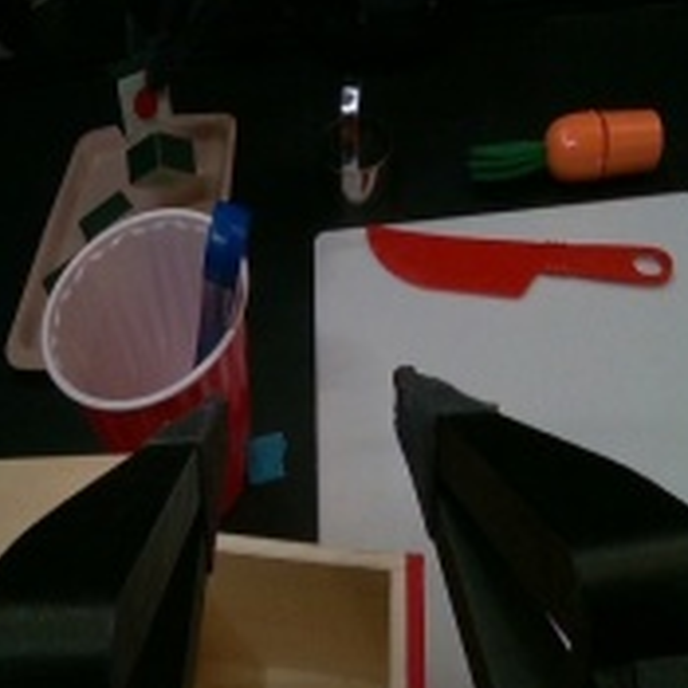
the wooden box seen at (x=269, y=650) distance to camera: 27 centimetres
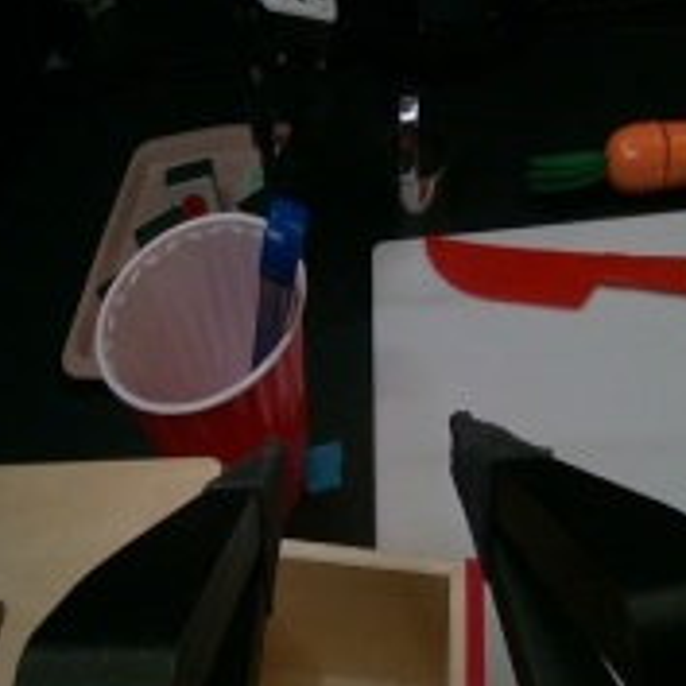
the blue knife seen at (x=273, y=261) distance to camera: 20 centimetres
